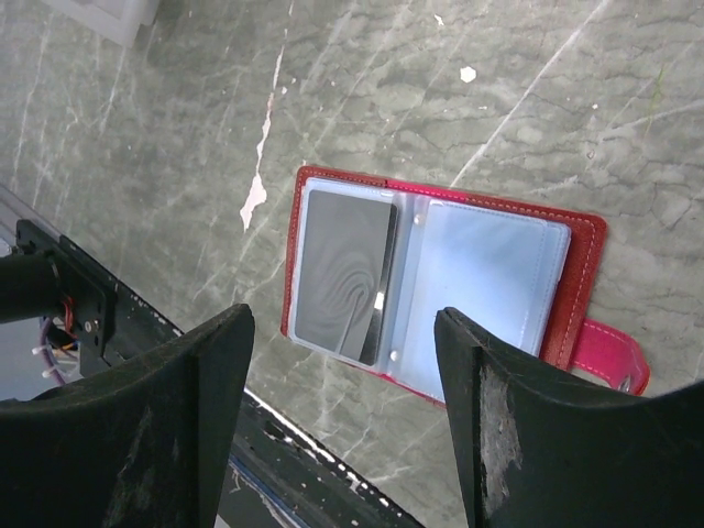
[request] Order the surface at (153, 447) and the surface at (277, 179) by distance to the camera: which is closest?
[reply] The surface at (153, 447)
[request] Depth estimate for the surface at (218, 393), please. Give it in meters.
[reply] 0.114 m
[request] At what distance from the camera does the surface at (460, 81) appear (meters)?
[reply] 0.195 m
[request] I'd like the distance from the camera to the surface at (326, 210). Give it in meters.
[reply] 0.230 m
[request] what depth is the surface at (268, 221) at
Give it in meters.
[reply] 0.272 m
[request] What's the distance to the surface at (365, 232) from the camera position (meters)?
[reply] 0.219 m
